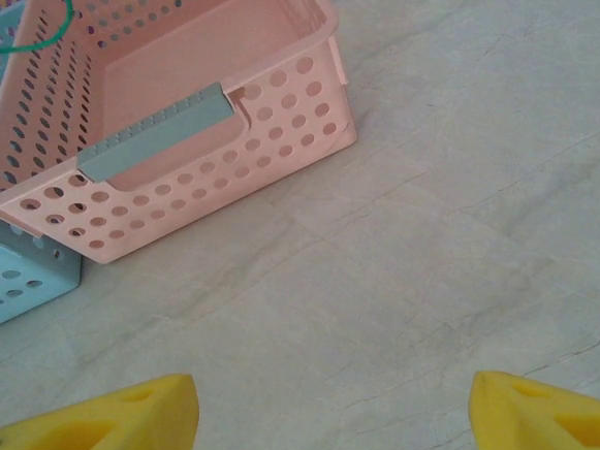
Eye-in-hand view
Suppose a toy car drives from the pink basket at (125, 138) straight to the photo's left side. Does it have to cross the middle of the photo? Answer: no
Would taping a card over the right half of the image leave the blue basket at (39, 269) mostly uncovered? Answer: yes
